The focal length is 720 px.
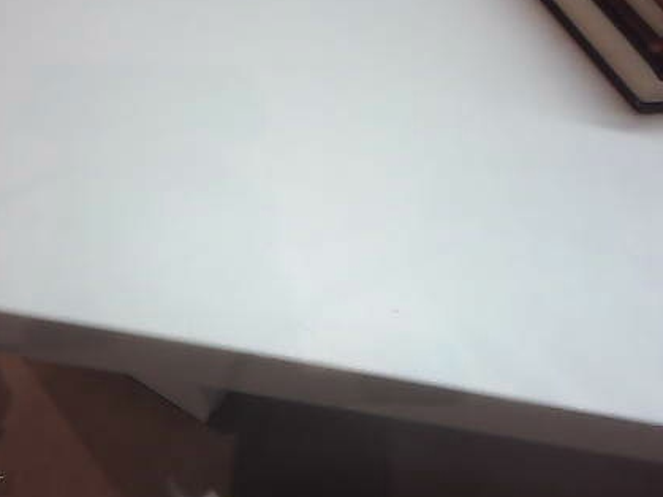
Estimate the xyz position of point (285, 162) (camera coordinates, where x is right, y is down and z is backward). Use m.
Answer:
(-0.017, -0.032, -0.269)

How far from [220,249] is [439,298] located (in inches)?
3.00

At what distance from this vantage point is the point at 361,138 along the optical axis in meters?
0.289

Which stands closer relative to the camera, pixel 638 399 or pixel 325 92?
pixel 638 399

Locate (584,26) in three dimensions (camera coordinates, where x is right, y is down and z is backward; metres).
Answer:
(0.129, -0.114, -0.376)

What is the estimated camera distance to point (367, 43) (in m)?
0.331

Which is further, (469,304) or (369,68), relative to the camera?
(369,68)

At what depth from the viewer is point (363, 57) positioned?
324 mm

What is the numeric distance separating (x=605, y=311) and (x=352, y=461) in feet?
2.552

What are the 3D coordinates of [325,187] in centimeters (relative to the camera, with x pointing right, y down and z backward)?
(-0.2, -2.3, -26.6)

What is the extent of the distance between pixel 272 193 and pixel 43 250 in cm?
8.1

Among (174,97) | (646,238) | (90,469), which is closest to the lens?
(174,97)

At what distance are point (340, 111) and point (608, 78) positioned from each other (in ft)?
0.506

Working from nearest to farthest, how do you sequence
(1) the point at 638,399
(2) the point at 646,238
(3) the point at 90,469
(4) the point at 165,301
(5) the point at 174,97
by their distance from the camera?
(4) the point at 165,301, (1) the point at 638,399, (5) the point at 174,97, (2) the point at 646,238, (3) the point at 90,469

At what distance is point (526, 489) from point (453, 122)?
0.860 meters

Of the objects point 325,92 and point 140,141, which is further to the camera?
point 325,92

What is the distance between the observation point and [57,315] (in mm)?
205

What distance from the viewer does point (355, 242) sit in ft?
0.830

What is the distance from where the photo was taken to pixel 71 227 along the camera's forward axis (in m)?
0.225

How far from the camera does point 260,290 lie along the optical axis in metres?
0.229

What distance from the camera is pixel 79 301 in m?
0.210

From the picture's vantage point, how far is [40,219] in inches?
8.79

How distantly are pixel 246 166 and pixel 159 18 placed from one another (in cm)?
9.0
